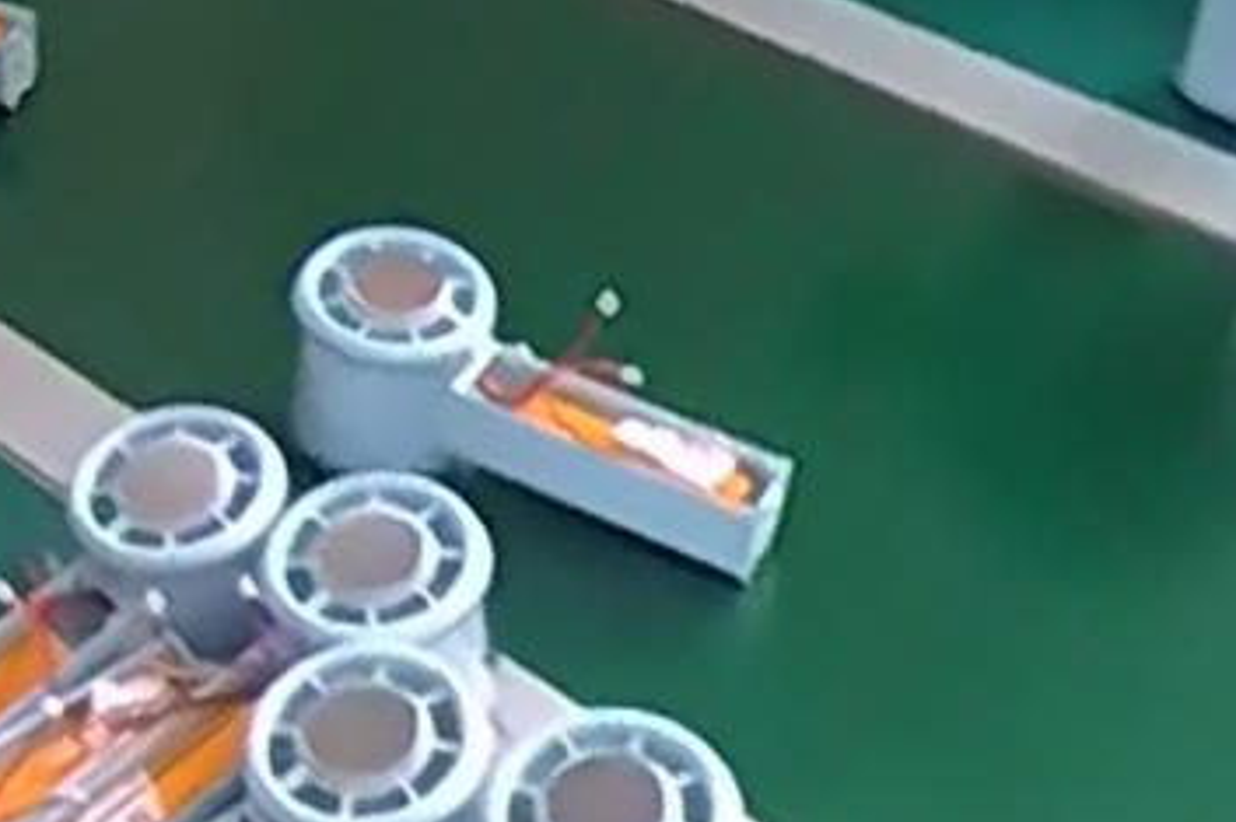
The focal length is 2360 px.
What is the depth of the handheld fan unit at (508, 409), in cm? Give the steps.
Edges: (295, 329), (792, 466)
True size ≈ 15.1 cm
Apparent size = √((792 − 295)² + (466 − 329)²) = 516 px
Depth = focal length × true size ÷ apparent size = 2360 × 15.1 ÷ 516 = 69.1 cm
